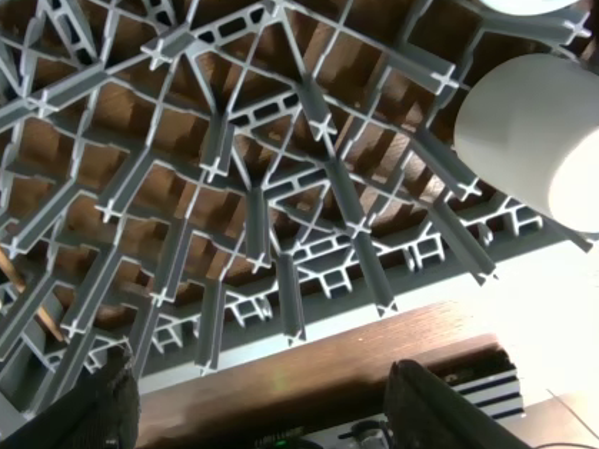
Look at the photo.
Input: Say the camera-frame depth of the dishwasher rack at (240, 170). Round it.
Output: The camera is 0.28 m from the dishwasher rack at (240, 170).
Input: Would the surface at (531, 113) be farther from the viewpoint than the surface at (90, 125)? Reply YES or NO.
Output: NO.
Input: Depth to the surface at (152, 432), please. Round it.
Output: Roughly 0.42 m from the viewpoint.
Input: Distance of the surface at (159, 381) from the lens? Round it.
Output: It's 0.34 m away.
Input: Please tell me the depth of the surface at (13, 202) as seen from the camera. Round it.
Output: The depth is 0.29 m.
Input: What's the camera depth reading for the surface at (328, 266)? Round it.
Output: Its depth is about 0.32 m.
